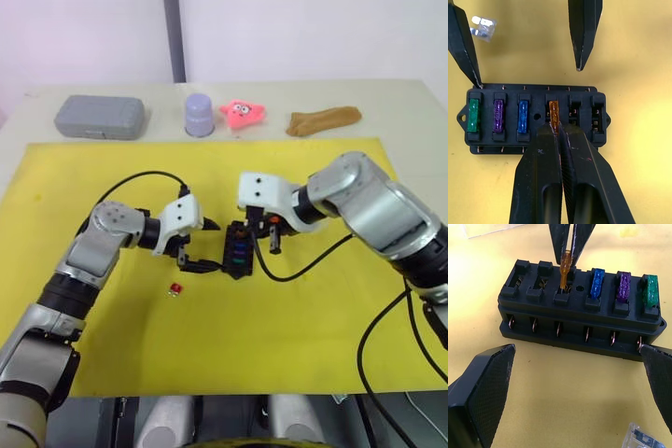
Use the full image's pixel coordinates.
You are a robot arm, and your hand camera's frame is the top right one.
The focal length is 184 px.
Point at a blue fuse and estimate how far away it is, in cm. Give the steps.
Location: (523, 115)
Edges: (522, 133), (523, 100)
Size in pixels = √((523 − 522)² + (133 − 100)²) = 33 px
Physical size ≈ 2.2 cm
Distance from the camera = focal length × physical size ÷ size in pixels = 184 × 2.2 ÷ 33 = 12.3 cm
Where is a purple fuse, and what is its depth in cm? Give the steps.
Location: (498, 116)
Edges: (498, 99), (498, 133)
Size in pixels = 133 − 99 = 34 px
Physical size ≈ 2.2 cm
Distance from the camera = focal length × physical size ÷ size in pixels = 184 × 2.2 ÷ 34 = 11.9 cm
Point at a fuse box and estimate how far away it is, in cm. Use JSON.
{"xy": [535, 120], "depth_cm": 12.4}
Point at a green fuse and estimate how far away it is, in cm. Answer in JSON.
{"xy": [472, 115], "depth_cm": 11.9}
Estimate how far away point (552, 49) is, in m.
0.148
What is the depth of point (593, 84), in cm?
14.6
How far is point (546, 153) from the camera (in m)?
0.067
